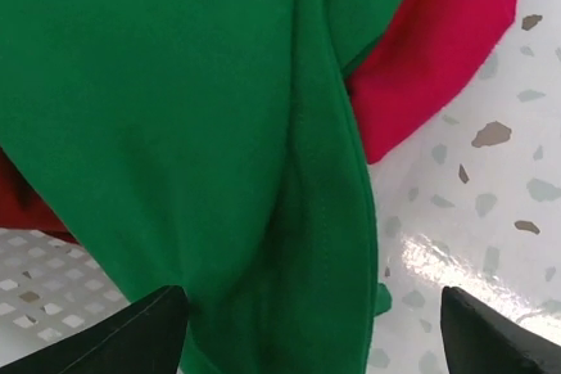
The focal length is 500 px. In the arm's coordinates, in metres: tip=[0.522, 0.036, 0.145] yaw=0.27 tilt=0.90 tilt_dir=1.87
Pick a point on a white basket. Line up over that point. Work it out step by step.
White basket: at (4, 293)
Spot straight below the gripper: (315, 291)
Error right in the image: about -0.124 m
Error up in the image: about -0.006 m
Image right, in the arm's axes = (cos(yaw), sin(yaw)) = (cos(0.27), sin(0.27)) = (0.964, 0.267)
Image up, in the arm's axes = (-sin(yaw), cos(yaw)) = (-0.267, 0.964)
Move = error right * image right + error up * image up = -0.124 * (0.964, 0.267) + (-0.006) * (-0.267, 0.964) = (-0.118, -0.039) m
Target = tip + move = (0.522, 0.036) + (-0.118, -0.039) = (0.404, -0.003) m
Distance to move = sqrt((-0.118)^2 + (-0.039)^2) = 0.124 m
Lined up before moving (within 0.02 m)? 0.124 >= 0.02, so no
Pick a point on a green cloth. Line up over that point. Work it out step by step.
Green cloth: at (149, 54)
Spot straight below the gripper: (315, 291)
Error right in the image: about -0.049 m
Error up in the image: about 0.072 m
Image right, in the arm's axes = (cos(yaw), sin(yaw)) = (cos(0.27), sin(0.27)) = (0.964, 0.267)
Image up, in the arm's axes = (-sin(yaw), cos(yaw)) = (-0.267, 0.964)
Move = error right * image right + error up * image up = -0.049 * (0.964, 0.267) + 0.072 * (-0.267, 0.964) = (-0.066, 0.056) m
Target = tip + move = (0.522, 0.036) + (-0.066, 0.056) = (0.456, 0.092) m
Distance to move = sqrt((-0.066)^2 + 0.056^2) = 0.087 m
Lined up before moving (within 0.02 m)? 0.087 >= 0.02, so no
